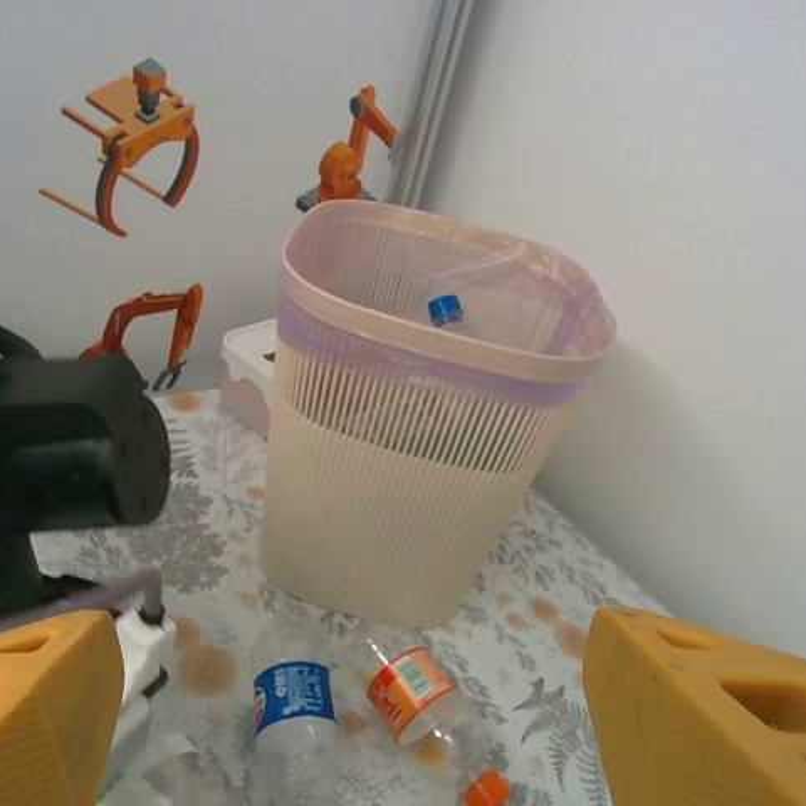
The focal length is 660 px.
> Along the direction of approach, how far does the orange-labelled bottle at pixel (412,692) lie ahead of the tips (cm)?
26.5 cm
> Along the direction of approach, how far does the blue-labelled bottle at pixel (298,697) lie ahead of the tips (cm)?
24.7 cm
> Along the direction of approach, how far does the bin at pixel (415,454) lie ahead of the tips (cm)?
35.0 cm
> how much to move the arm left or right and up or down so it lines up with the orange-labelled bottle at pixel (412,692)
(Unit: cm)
4.5 cm to the right / 32.6 cm down
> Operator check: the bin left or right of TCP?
right
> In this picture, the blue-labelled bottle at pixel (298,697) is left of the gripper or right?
left
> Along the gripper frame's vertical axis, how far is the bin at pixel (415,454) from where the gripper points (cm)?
17.7 cm down
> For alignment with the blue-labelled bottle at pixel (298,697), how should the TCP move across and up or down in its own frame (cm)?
3.6 cm to the left / 31.0 cm down
